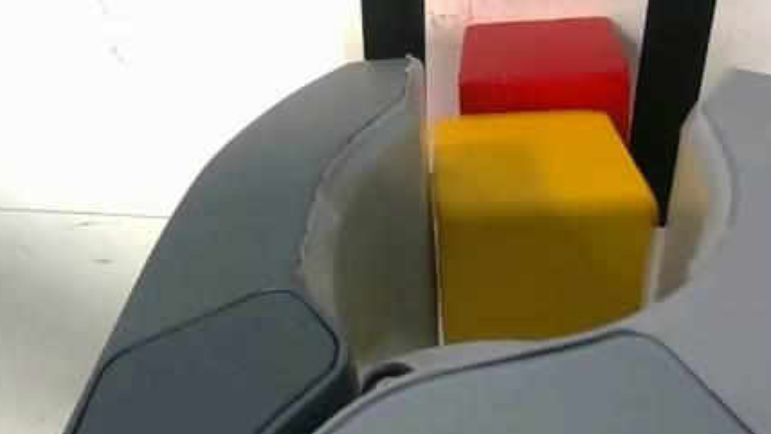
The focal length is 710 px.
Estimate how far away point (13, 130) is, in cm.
23.1
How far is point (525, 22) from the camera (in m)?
0.196
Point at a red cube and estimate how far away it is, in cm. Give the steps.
Pixel: (561, 65)
Edges: (461, 71), (630, 81)
Size in pixels = √((630 − 461)² + (81 − 71)²) = 169 px
Real size ≈ 3.9 cm
Distance = focal length × real size / size in pixels = 710 × 3.9 / 169 = 16.4 cm
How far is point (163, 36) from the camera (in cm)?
21.0
